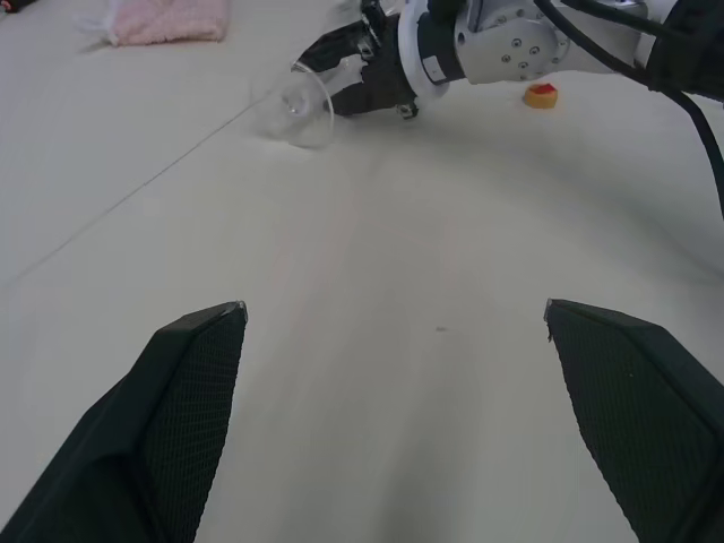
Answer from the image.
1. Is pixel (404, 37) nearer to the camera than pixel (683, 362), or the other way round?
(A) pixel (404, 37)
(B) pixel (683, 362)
B
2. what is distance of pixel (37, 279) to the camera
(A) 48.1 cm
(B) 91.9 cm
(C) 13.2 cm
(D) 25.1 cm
D
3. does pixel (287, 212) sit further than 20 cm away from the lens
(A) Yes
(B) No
A
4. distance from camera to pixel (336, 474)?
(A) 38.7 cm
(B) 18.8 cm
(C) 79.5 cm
B
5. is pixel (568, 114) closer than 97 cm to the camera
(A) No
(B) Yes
B
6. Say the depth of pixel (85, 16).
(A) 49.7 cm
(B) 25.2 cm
A
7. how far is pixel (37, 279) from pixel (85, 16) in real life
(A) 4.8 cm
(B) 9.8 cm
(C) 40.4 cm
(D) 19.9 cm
C
